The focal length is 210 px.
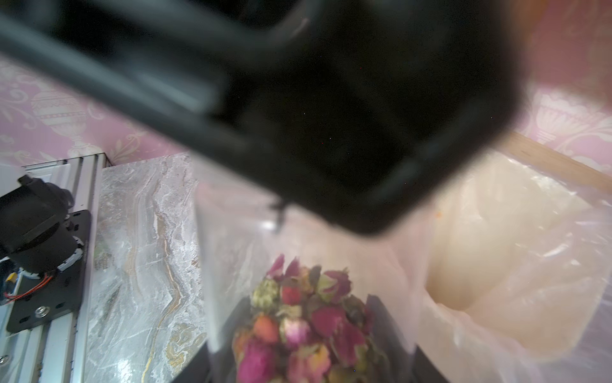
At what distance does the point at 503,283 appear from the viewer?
0.167 metres

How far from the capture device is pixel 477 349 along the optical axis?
8.9 cm

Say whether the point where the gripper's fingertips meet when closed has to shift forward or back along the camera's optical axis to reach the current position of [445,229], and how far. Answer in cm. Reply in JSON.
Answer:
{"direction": "forward", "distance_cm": 18.2}

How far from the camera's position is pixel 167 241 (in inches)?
16.01

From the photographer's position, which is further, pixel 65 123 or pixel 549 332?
pixel 65 123

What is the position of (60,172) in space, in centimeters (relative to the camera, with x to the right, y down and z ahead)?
(-58.1, -3.3, 50.5)

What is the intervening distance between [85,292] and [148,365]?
160 millimetres

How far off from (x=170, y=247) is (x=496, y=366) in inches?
17.87

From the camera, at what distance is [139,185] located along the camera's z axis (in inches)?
19.72

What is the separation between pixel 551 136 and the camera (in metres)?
0.386

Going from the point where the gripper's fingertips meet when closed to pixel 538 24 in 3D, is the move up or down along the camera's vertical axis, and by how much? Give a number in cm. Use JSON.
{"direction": "up", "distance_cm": 31.0}

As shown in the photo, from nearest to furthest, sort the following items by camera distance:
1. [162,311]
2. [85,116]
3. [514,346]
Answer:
[514,346] → [162,311] → [85,116]

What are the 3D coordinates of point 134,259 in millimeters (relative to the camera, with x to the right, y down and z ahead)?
(-301, 116, 375)

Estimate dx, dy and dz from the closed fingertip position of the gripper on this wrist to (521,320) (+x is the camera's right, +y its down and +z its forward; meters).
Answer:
(0.126, 0.022, 0.031)

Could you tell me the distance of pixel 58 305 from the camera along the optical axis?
30.8 cm

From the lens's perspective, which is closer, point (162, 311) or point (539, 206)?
point (539, 206)

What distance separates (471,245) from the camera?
254 mm

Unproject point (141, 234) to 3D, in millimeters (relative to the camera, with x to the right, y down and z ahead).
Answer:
(-316, 83, 411)

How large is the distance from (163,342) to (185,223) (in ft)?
0.659

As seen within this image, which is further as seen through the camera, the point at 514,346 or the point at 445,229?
the point at 445,229

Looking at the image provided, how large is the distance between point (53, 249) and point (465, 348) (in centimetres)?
51.9

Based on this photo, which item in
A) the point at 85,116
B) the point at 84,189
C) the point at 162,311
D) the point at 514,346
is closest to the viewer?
the point at 514,346

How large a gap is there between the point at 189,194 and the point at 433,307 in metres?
0.521

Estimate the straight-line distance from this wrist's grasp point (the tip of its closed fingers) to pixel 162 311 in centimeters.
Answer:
33.8

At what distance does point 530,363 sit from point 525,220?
0.181 metres

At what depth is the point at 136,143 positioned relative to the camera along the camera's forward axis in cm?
60.0

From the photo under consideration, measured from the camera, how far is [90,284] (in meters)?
0.339
